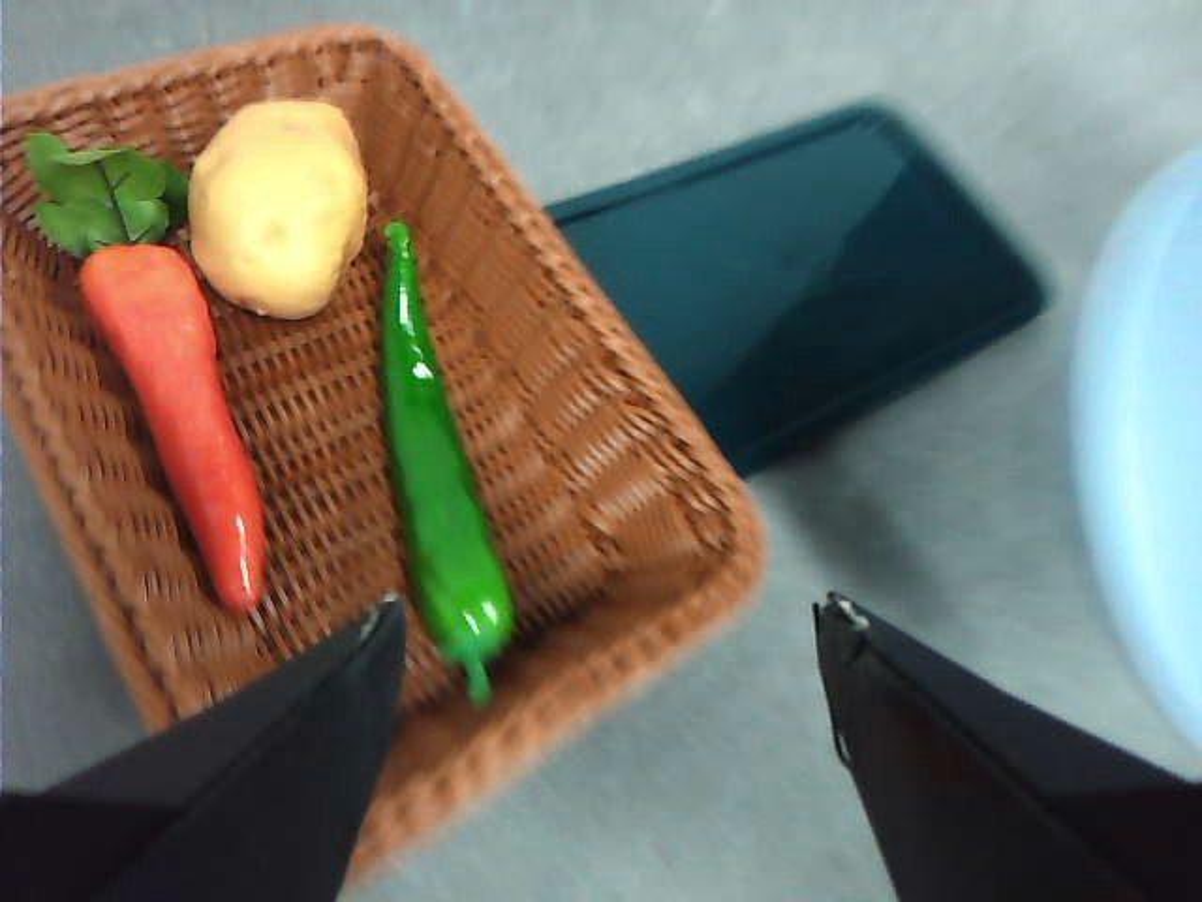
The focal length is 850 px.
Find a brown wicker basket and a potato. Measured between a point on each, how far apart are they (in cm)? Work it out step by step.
Brown wicker basket: pixel (620, 472), depth ≈ 33.0 cm
Potato: pixel (278, 205), depth ≈ 31.1 cm
Gap across the image ≈ 15.8 cm
Depth gap = 33.0 − 31.1 = 1.9 cm
Distance = √(gap across the image² + depth gap²) = √(15.8² + 1.9²) = 15.9 cm
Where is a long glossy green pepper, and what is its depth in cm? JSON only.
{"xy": [436, 476], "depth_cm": 30.6}
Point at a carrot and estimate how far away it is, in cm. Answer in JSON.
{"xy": [179, 416], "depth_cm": 29.4}
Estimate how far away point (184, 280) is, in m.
0.31
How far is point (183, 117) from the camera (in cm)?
33.9
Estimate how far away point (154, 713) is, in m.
0.24
